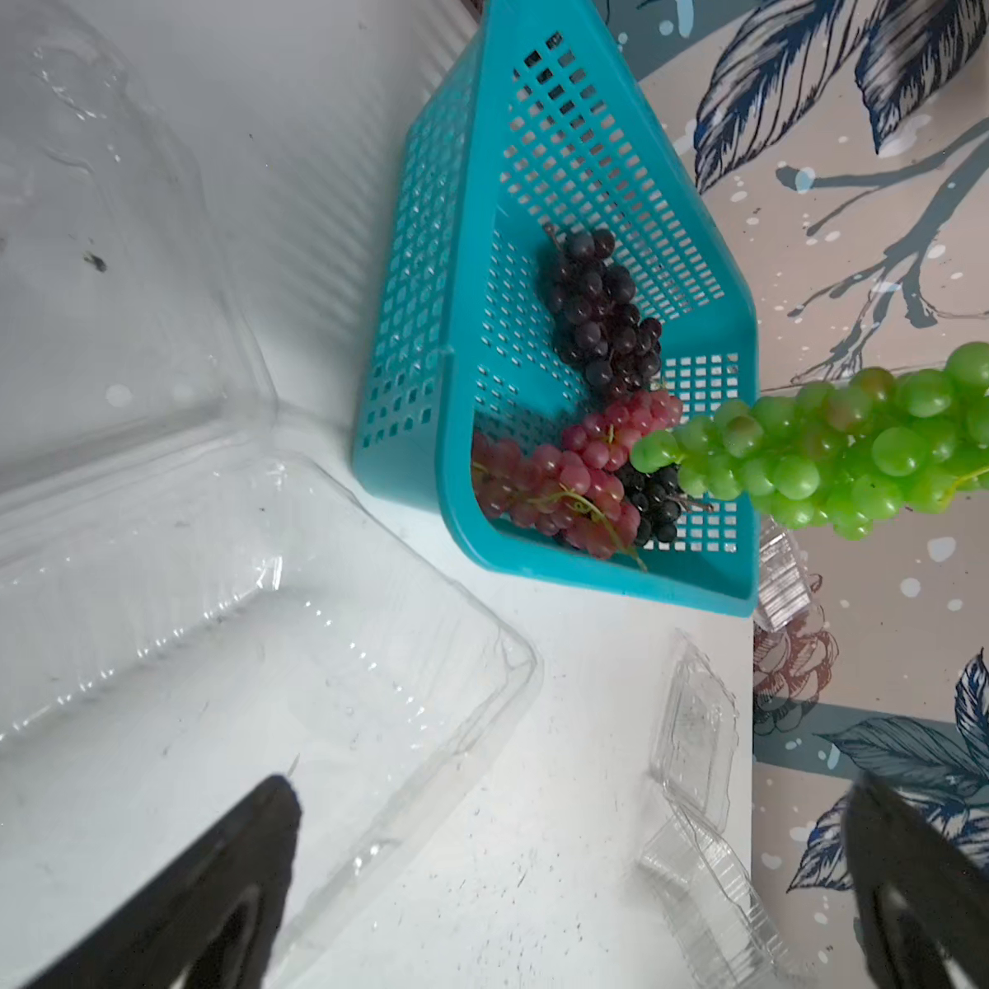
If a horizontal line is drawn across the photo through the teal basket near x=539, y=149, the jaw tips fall below it.
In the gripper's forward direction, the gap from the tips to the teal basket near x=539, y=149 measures 31 cm.
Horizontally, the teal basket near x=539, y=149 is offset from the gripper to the left.
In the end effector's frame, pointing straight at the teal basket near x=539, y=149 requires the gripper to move up.
